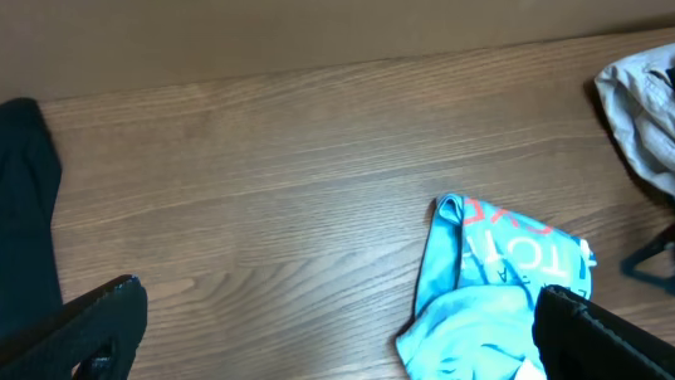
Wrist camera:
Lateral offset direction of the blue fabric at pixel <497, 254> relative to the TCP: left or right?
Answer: right
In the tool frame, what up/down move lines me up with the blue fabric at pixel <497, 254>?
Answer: down 0.233 m
